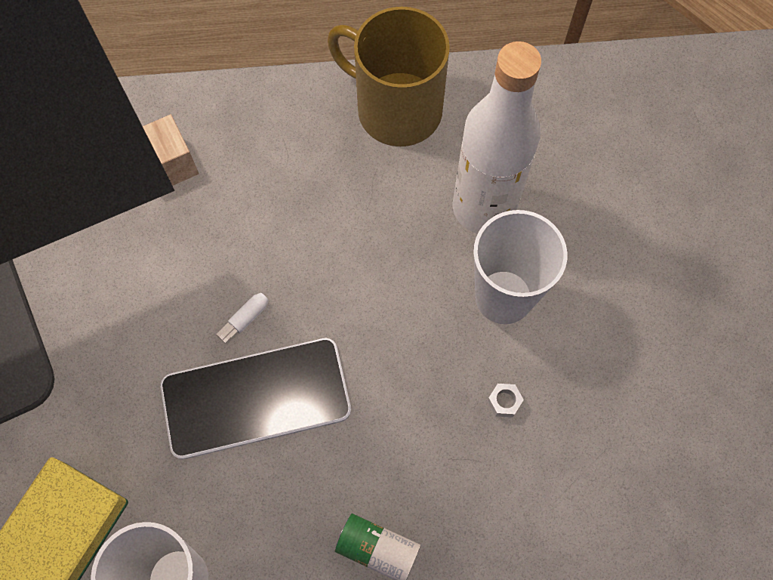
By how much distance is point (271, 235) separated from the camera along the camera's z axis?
2.656 ft

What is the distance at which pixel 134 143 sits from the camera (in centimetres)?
62.4

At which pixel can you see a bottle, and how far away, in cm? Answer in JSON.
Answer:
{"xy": [499, 140], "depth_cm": 66.3}

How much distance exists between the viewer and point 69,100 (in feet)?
1.81

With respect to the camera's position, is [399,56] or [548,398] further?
[399,56]

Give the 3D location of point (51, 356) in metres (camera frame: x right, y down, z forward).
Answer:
(-0.295, 0.058, 0.770)

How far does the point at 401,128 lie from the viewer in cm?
80.8

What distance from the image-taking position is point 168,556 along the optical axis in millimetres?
709

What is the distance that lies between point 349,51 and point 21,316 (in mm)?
1354

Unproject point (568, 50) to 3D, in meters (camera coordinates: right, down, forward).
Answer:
(0.183, -0.240, 0.878)

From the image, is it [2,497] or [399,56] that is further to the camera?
[399,56]

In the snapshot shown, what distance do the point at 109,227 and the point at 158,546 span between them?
300mm

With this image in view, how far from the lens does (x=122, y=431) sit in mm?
747

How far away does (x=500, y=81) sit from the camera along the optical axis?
611 millimetres

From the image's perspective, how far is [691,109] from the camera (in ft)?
2.81

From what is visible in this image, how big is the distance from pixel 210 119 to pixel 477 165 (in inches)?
11.65

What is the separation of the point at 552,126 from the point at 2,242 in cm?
50.4

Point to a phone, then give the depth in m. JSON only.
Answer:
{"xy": [254, 398], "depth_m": 0.749}

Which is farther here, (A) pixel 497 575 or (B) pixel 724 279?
(B) pixel 724 279
